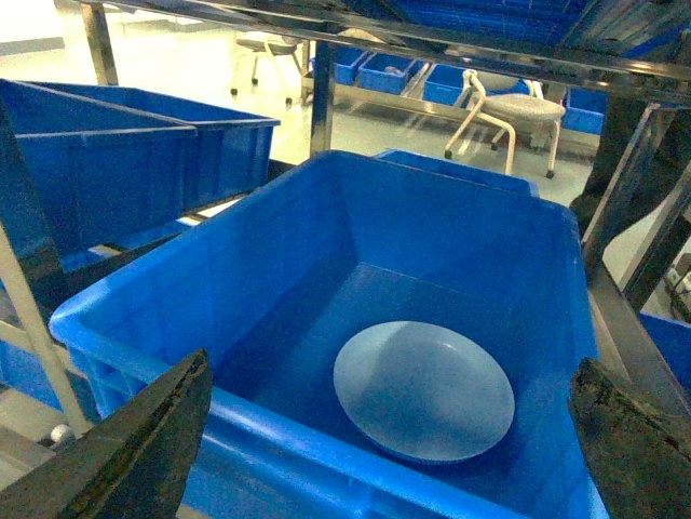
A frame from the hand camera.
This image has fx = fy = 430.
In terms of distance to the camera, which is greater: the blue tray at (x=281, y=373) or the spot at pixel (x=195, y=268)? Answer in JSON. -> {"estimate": "blue tray at (x=281, y=373)"}
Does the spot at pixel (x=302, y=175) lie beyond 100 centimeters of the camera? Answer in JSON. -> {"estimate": false}
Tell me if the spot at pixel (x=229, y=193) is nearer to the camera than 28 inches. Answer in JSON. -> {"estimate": false}
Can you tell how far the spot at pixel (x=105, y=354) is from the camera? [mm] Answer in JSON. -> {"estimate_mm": 236}
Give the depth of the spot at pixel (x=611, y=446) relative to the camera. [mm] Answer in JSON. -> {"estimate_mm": 86}
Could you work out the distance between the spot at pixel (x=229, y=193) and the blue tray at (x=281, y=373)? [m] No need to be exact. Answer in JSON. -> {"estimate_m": 0.63}
